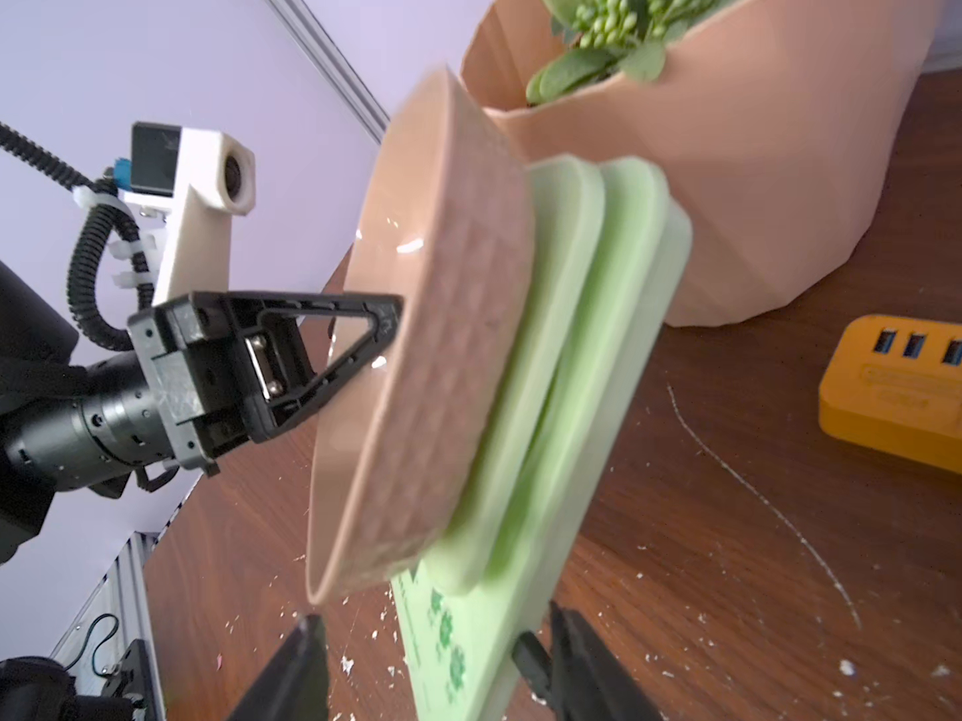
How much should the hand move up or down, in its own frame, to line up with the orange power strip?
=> 0.5 cm up
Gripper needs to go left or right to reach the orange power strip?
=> right
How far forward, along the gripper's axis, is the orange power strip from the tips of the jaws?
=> 10.3 cm
